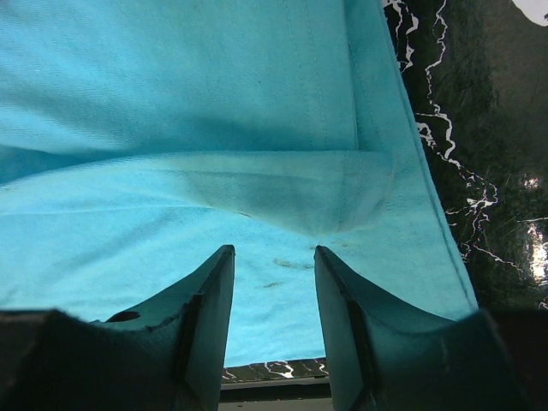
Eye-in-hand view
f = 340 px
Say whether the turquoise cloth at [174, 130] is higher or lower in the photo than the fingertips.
higher
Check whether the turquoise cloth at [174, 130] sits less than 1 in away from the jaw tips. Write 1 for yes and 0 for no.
0
